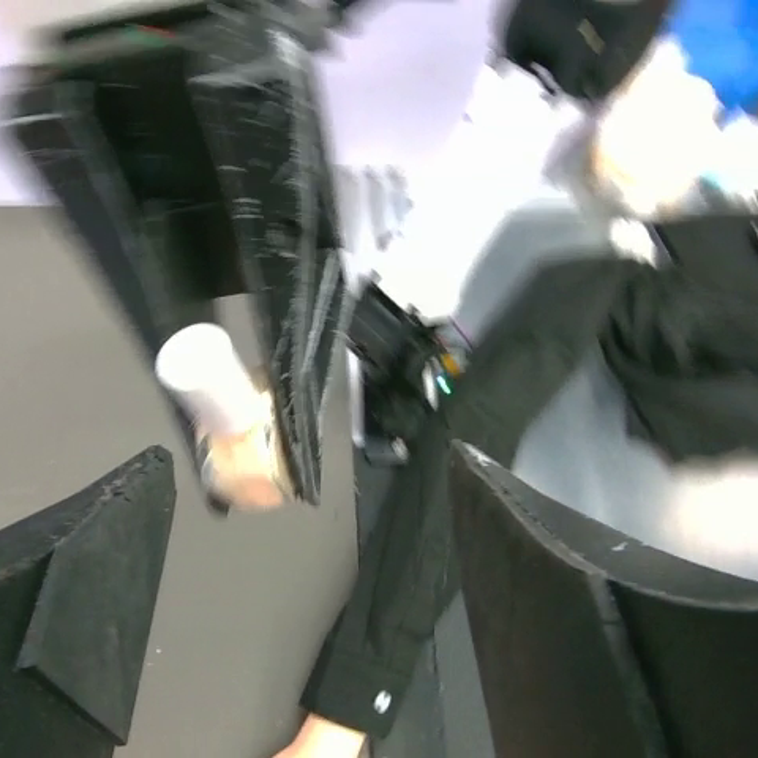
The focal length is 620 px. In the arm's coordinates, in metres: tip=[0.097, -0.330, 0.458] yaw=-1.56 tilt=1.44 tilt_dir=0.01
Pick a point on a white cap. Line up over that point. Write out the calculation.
White cap: pixel (198, 367)
Where the gripper would land: (316, 677)
Offset right in the image ~ -0.027 m
Offset up in the image ~ 0.021 m
Image right, in the arm's axes = (cos(yaw), sin(yaw)) = (cos(-1.56), sin(-1.56)) = (0.011, -1.000)
Image up, in the arm's axes = (-sin(yaw), cos(yaw)) = (1.000, 0.011)
Move = offset right * image right + offset up * image up = -0.027 * (0.011, -1.000) + 0.021 * (1.000, 0.011) = (0.021, 0.027) m
New position = tip + move = (0.097, -0.330) + (0.021, 0.027) = (0.118, -0.303) m
Length of the move = sqrt(0.021**2 + 0.027**2) = 0.034 m
Lined up already (within 0.02 m)? 0.034 >= 0.02, so no
